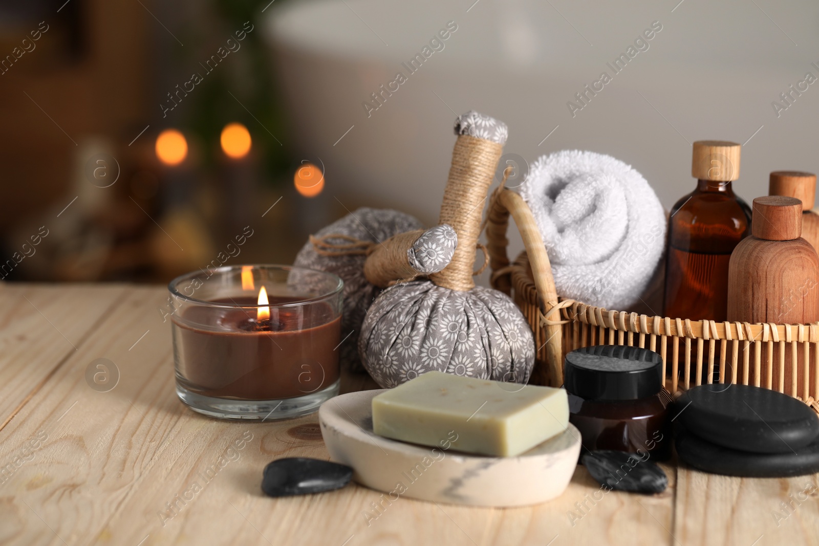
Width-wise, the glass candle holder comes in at 9.5 cm.
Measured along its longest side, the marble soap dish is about 12.1 cm.
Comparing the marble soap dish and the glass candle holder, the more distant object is the glass candle holder.
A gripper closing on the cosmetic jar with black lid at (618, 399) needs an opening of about 5.5 cm.
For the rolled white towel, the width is 10.1 cm.
